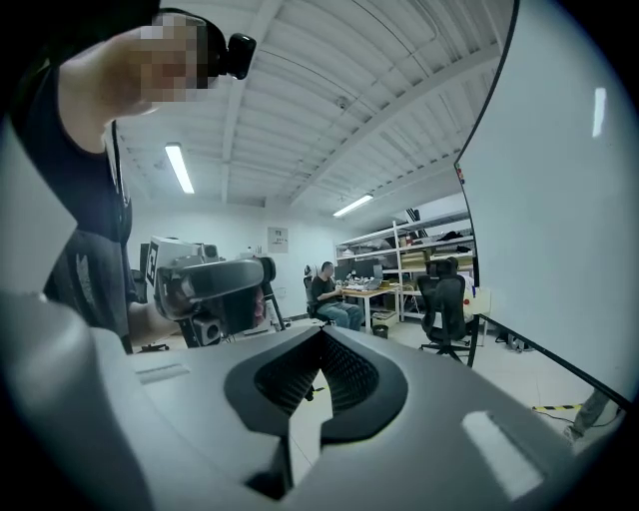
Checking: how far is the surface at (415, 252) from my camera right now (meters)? 2.360 meters
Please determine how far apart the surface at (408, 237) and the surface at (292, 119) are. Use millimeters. 2440 millimeters
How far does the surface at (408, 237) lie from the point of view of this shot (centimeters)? 241.4 centimeters
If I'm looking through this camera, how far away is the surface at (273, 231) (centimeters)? 302.6 centimeters
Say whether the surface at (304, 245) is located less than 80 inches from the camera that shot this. no
